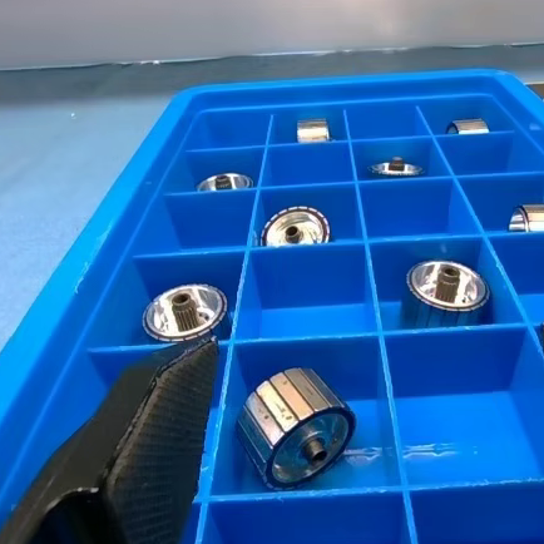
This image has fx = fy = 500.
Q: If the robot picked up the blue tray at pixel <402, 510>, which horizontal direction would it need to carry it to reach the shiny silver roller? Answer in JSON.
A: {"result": "left"}
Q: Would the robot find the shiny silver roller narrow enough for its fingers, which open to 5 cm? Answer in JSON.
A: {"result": true}
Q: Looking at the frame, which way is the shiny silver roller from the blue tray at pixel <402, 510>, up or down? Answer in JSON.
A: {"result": "up"}
